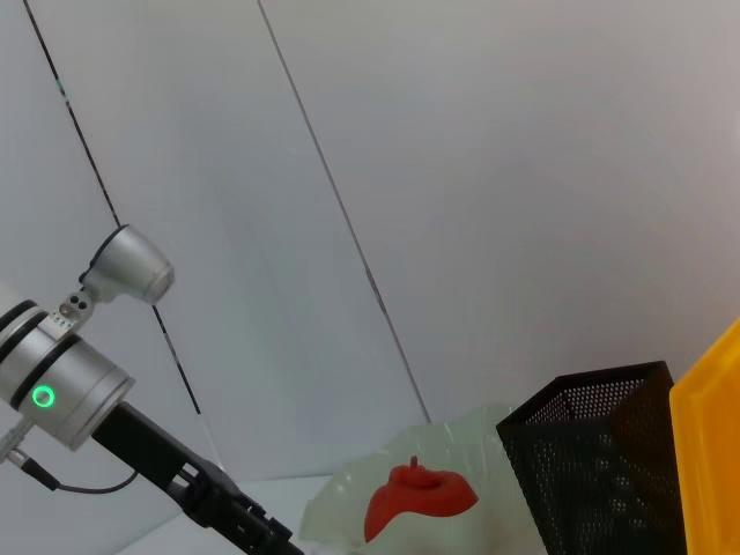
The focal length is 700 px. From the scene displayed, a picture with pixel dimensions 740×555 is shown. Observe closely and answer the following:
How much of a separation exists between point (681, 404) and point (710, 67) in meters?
0.256

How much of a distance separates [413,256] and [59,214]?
499 millimetres

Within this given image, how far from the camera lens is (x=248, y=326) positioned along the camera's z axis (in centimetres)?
84.8

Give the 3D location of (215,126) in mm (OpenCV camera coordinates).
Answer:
(-179, -169, 776)

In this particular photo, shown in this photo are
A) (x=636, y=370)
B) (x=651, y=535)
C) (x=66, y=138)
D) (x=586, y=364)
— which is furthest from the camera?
(x=66, y=138)

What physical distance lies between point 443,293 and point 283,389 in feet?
0.942

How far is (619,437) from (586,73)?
0.914 feet

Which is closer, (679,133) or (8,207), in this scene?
(679,133)

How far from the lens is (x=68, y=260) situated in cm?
89.0

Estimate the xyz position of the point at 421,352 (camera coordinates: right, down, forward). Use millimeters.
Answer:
(43, 71, 682)

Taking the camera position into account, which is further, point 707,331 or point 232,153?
point 232,153

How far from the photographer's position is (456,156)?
59.2cm

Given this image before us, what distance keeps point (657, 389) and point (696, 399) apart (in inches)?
2.87

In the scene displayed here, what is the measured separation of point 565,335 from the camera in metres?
0.575

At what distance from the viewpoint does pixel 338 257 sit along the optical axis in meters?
0.716

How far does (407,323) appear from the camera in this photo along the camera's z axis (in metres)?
0.683

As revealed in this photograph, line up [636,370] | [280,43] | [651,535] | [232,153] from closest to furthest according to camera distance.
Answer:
1. [651,535]
2. [636,370]
3. [280,43]
4. [232,153]

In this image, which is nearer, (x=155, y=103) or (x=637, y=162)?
(x=637, y=162)

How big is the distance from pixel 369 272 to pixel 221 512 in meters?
0.305

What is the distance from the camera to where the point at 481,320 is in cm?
62.6

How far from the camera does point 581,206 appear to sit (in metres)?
0.535

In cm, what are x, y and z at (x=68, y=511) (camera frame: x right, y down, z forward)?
(-36.9, 27.8, 84.5)

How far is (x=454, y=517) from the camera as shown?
44.1cm
